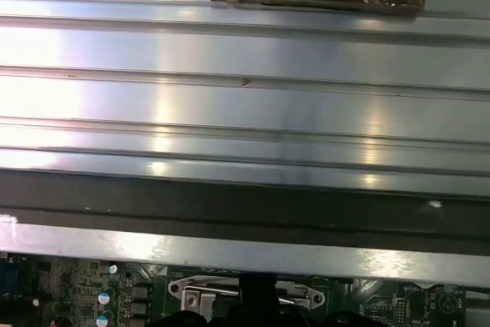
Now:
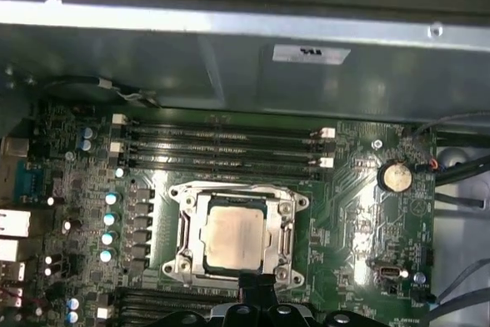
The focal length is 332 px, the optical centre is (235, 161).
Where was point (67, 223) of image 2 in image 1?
[54, 326]
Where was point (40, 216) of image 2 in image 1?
[24, 320]
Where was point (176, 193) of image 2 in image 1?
[176, 288]
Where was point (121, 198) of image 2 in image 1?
[115, 294]
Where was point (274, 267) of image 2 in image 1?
out of view
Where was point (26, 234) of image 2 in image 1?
out of view
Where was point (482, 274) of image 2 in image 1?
out of view
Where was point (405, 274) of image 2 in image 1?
out of view
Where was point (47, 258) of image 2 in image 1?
out of view
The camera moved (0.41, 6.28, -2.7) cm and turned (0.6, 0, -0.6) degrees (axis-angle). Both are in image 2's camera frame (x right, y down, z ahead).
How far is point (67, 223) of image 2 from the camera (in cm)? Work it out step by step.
In image 1: (54, 326)
Lens distortion: small
Corrected for the turn = (54, 326) rotated by (-0.6, 0, 0.6) degrees = (51, 328)
Parallax in y = 328 - 223 = 105 px
Pixels from centre = 328 - 161 = 167 px
Depth = (focal length * move down - pixels from centre * move ahead) / parallax = (332 * 6.28 - 167 * (-2.7)) / 105 = (2084.96 - (-450.9)) / 105 = 2535.86 / 105 = 24.2 cm
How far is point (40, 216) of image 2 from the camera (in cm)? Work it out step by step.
In image 1: (24, 320)
Lens distortion: small
Corrected for the turn = (24, 320) rotated by (-0.6, 0, 0.6) degrees = (21, 322)
Parallax in y = 322 - 216 = 106 px
Pixels from centre = 322 - 161 = 161 px
Depth = (focal length * move down - pixels from centre * move ahead) / parallax = (332 * 6.28 - 161 * (-2.7)) / 106 = (2084.96 - (-434.7)) / 106 = 2519.66 / 106 = 23.8 cm
